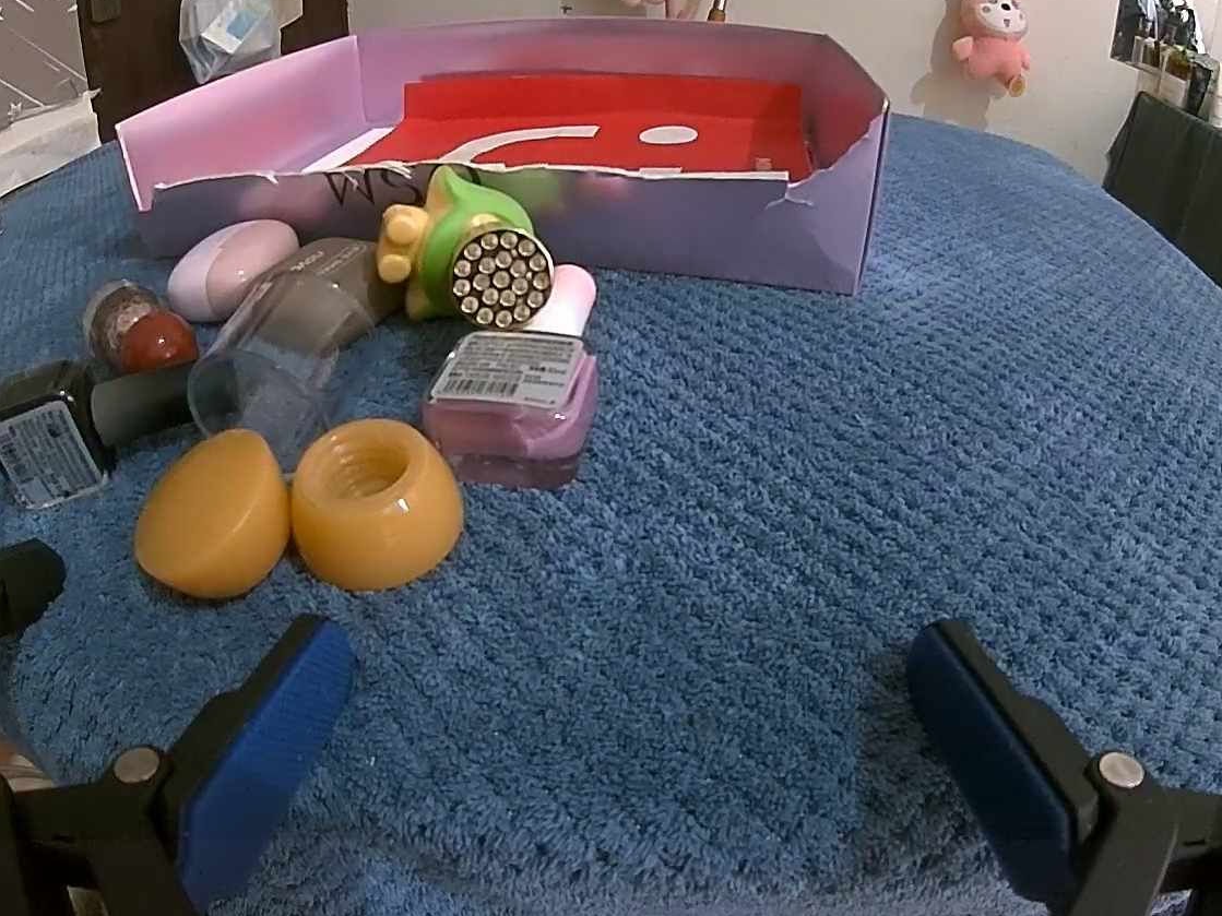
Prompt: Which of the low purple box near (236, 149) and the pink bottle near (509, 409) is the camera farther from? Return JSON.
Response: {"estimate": "low purple box"}

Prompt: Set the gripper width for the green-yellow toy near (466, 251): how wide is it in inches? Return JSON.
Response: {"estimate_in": 1.8}

